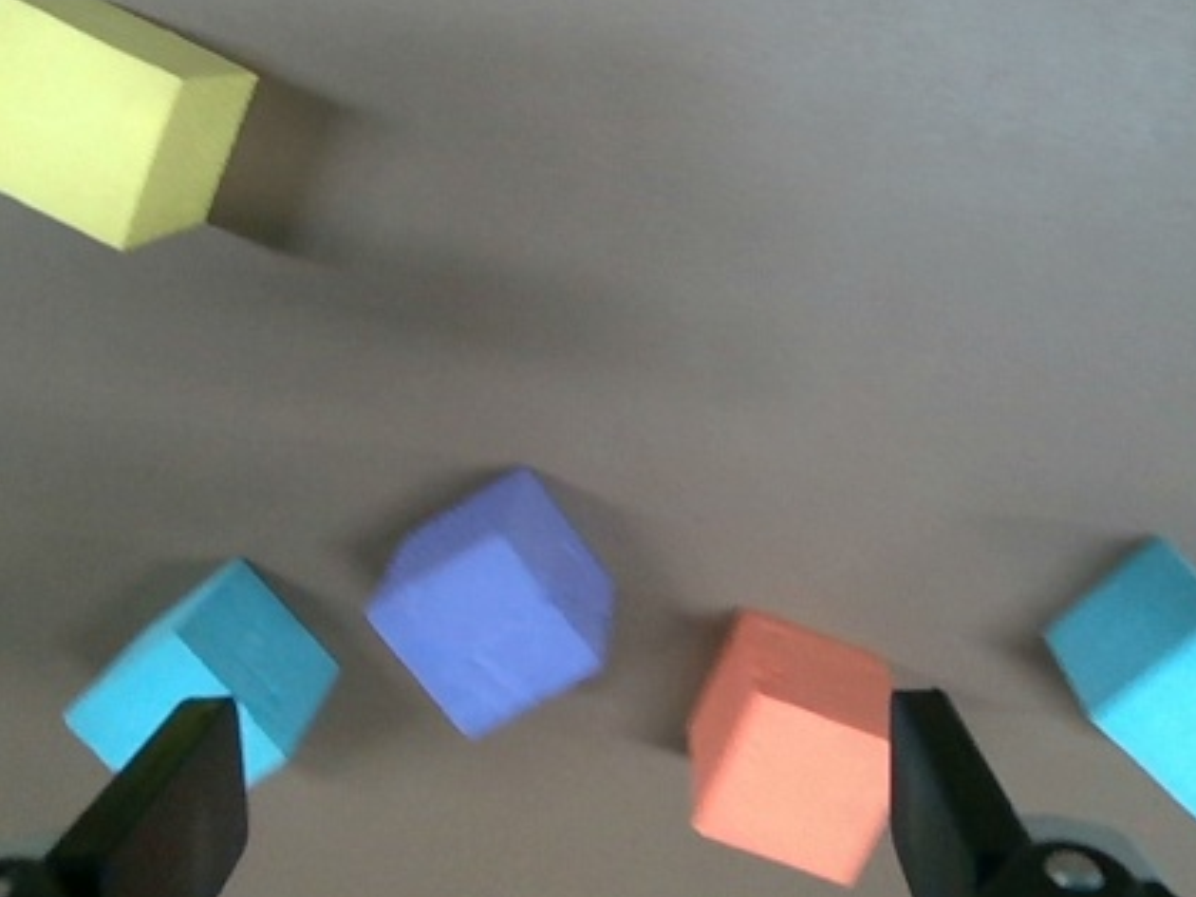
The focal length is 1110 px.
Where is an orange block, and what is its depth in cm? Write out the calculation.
Position in the image: (790, 716)
Edge pixels: (760, 852), (833, 642)
Size in pixels = sqrt((833 - 760)^2 + (852 - 642)^2) = 222 px
Actual size ≈ 7.9 cm
Depth = focal length * actual size / size in pixels = 1110 * 7.9 / 222 = 39.5 cm
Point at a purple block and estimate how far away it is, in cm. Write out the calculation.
Position in the image: (494, 602)
Edge pixels: (410, 671), (585, 544)
Size in pixels = sqrt((585 - 410)^2 + (671 - 544)^2) = 216 px
Actual size ≈ 7.9 cm
Depth = focal length * actual size / size in pixels = 1110 * 7.9 / 216 = 40.6 cm
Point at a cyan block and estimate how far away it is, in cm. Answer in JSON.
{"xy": [1168, 670], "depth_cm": 36.7}
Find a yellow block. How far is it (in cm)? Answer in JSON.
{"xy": [95, 118], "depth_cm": 34.2}
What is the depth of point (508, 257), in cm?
40.6
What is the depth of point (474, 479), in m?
0.43
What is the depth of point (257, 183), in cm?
40.5
